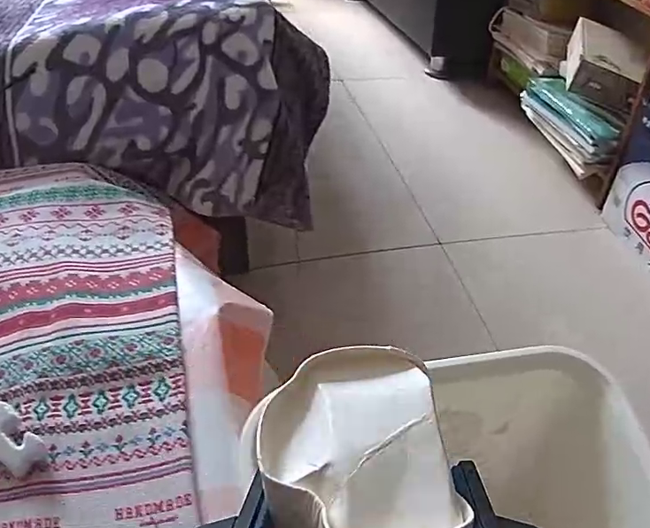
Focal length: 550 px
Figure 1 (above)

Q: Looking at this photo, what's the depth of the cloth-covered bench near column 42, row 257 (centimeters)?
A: 35.6
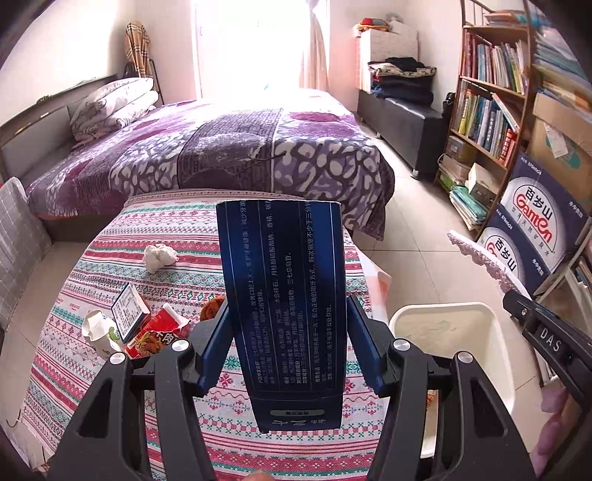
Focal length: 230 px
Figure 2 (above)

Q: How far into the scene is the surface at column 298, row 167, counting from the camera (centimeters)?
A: 52.3
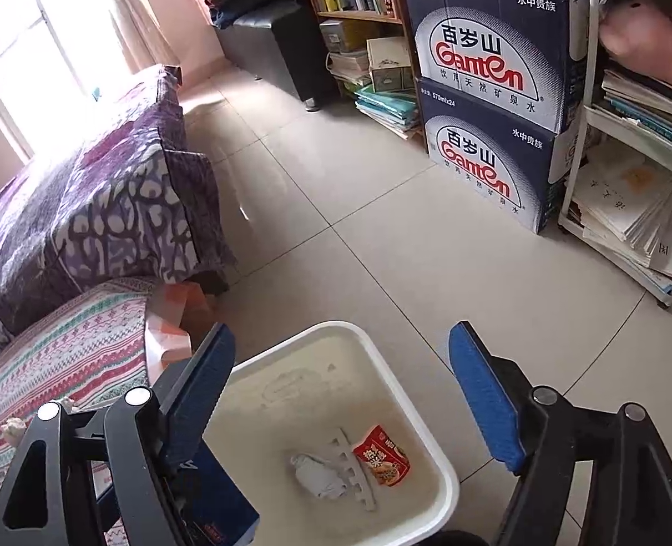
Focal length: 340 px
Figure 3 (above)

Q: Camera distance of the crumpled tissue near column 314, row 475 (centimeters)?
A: 42.8
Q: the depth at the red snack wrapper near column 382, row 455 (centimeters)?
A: 42.2
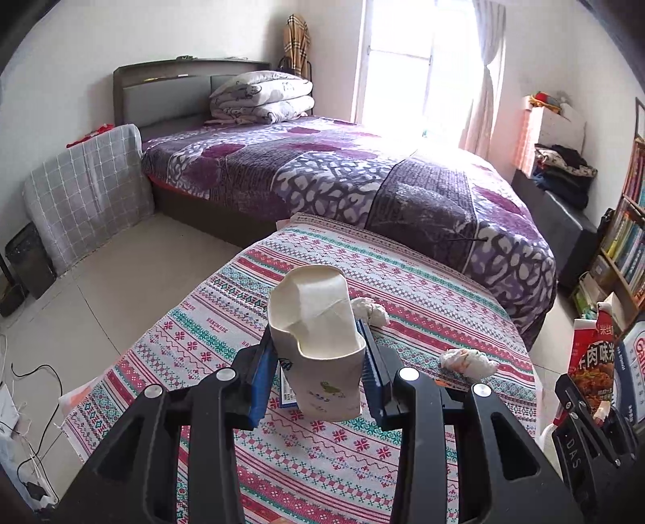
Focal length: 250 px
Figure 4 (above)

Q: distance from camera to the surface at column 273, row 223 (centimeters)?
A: 72.8
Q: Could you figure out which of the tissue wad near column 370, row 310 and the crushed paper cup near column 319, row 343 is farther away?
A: tissue wad
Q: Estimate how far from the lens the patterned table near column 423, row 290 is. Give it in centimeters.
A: 41.4
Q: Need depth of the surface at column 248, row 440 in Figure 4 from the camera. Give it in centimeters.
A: 21.8
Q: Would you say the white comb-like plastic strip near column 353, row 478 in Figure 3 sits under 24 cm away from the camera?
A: no
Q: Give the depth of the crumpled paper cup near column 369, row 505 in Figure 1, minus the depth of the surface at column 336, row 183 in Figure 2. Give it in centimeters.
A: -43.4
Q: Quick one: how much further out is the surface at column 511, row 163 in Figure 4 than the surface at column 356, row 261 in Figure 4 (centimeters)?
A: 123.5
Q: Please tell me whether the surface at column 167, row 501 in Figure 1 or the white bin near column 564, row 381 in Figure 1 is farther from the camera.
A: white bin near column 564, row 381 in Figure 1
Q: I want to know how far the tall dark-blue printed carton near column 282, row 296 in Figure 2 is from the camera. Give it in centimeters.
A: 10.0
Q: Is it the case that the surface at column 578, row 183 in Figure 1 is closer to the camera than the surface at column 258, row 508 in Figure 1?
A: no
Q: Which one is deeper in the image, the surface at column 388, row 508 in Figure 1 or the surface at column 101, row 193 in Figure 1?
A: surface at column 101, row 193 in Figure 1
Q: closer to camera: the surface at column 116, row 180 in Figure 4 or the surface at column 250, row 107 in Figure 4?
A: surface at column 116, row 180 in Figure 4
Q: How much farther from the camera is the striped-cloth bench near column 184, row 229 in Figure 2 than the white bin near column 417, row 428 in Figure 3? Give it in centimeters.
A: 15.0
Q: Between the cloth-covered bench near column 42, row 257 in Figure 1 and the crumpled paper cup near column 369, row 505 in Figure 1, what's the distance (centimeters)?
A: 34.4
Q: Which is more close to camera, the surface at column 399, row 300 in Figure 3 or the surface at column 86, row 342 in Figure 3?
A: surface at column 86, row 342 in Figure 3
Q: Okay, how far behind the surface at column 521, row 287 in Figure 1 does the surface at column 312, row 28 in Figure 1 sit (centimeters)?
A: 75.7
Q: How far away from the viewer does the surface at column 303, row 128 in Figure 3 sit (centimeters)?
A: 111.5
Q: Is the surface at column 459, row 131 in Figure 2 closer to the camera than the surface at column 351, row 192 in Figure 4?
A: no
